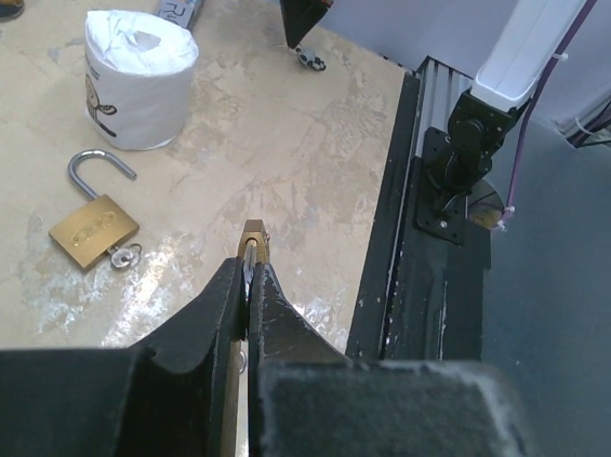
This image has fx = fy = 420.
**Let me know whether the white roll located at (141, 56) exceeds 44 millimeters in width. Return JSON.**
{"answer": true}

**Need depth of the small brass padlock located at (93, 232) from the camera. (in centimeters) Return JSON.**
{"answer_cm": 39.7}

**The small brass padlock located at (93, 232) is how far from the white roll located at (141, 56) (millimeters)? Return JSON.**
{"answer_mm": 174}

